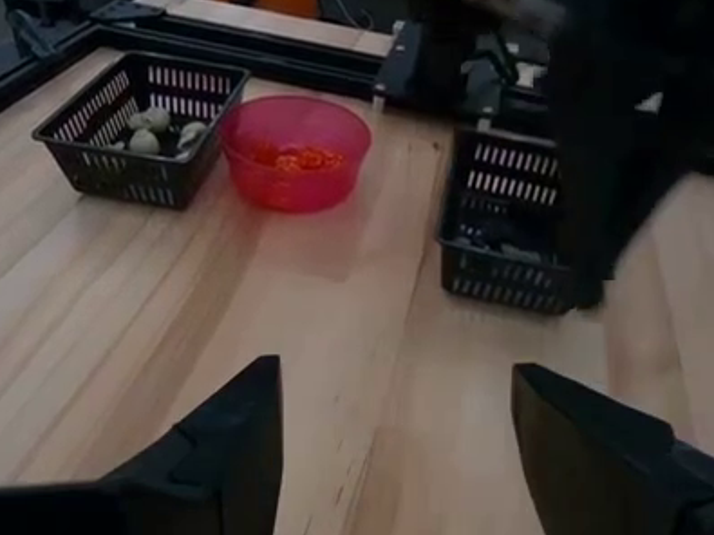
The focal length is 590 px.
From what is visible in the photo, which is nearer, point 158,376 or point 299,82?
point 158,376

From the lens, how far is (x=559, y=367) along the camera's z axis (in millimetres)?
366

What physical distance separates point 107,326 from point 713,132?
0.328 m

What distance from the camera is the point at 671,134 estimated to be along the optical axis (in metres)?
0.201

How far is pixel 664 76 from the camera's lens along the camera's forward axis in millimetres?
192

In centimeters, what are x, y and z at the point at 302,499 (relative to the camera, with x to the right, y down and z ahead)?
(-2.7, 11.5, 28.7)

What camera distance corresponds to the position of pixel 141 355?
13.56 inches

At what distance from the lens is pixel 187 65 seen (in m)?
0.522

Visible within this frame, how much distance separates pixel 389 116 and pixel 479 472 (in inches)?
15.21

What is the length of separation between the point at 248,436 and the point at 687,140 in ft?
0.624

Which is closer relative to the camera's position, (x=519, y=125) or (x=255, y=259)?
(x=255, y=259)

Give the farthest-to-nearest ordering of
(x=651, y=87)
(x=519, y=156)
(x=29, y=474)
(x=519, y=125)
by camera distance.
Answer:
(x=519, y=125) → (x=519, y=156) → (x=29, y=474) → (x=651, y=87)

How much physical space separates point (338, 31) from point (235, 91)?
286 millimetres

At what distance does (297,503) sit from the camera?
0.934 feet

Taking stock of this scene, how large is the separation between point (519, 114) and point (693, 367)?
0.303 m

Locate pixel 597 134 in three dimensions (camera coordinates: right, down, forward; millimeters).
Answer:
(84, -46, 204)

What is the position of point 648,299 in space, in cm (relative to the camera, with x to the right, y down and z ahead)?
(21.5, 2.3, 42.3)

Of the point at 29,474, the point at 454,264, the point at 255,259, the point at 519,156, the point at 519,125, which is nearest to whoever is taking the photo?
the point at 29,474

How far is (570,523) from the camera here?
3.35 inches

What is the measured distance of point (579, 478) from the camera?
82 millimetres

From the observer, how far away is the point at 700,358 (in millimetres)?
383

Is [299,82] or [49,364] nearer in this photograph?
[49,364]

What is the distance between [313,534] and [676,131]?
0.231 m
